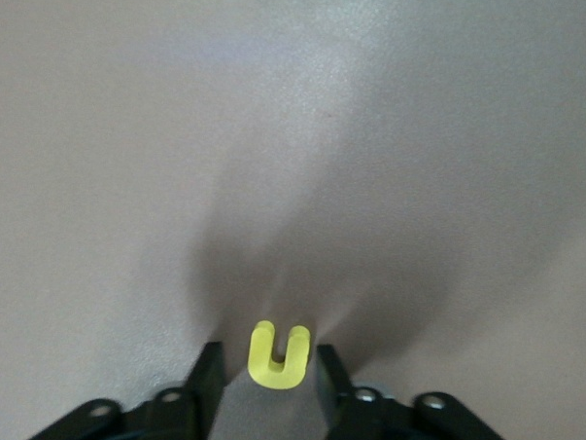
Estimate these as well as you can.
Query: Tell me the distance from the camera to the point at (315, 107). (in centimeters) A rough figure will do. Spell it out.
Result: Fourteen centimetres.
Query: Tell me the distance from the camera to the point at (422, 37). (in centimeters) A rough figure will do. Spell it out.
Result: Fourteen centimetres.
Query: Tell me the distance from the camera to the point at (83, 356). (in centimeters) A rough figure will do. Spell it out.
Result: Sixteen centimetres.
Query: Tell me the distance from the camera to the point at (239, 421). (in centimeters) A rough figure will do. Spell it out.
Result: Sixteen centimetres.
